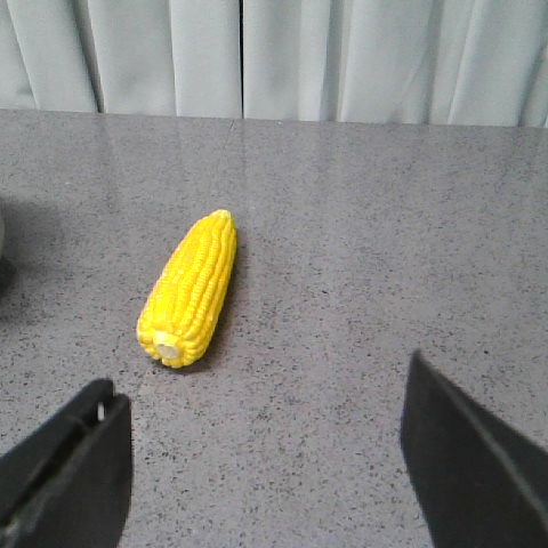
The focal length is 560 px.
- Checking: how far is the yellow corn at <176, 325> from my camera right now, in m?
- Approx. 0.365 meters
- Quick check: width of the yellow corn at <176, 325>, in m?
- Approx. 0.048 meters
